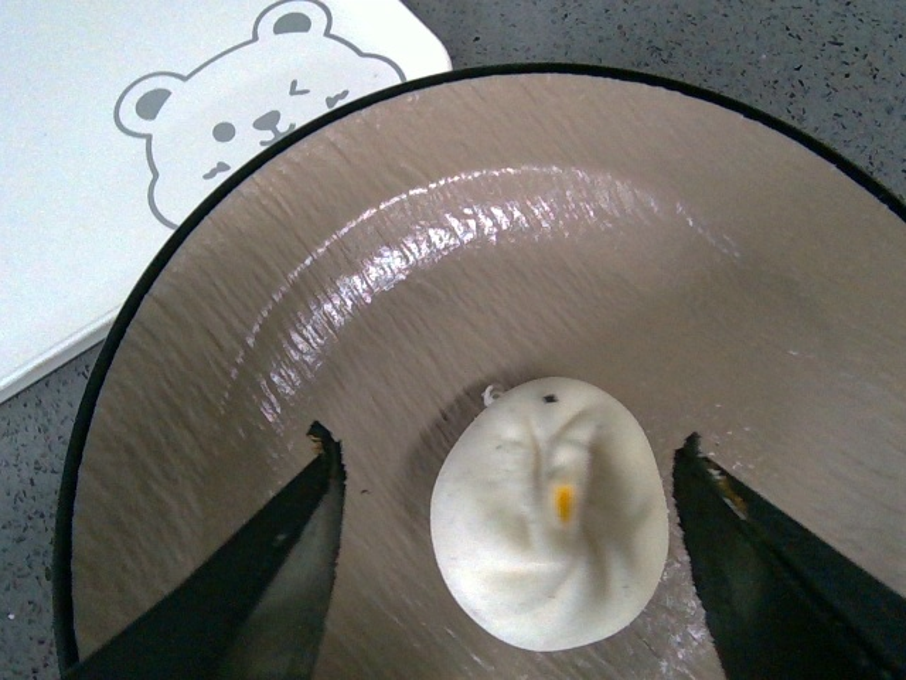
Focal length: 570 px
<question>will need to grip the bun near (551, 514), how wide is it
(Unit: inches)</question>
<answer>It measures about 2.1 inches.</answer>
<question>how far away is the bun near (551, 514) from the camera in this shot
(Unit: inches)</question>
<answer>I'd say 4.7 inches.</answer>
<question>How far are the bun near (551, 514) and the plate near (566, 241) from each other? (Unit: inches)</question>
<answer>~3.3 inches</answer>
